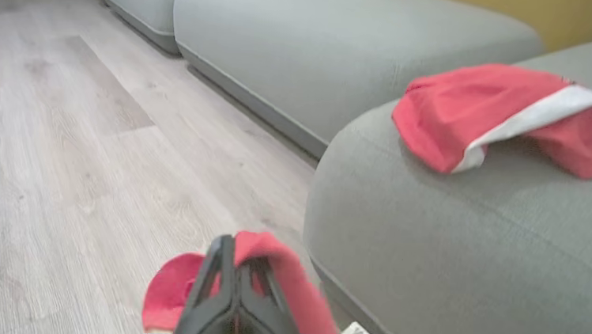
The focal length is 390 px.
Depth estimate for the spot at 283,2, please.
1.109m.
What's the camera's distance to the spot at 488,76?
0.452m.
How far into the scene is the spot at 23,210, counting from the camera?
0.837m.
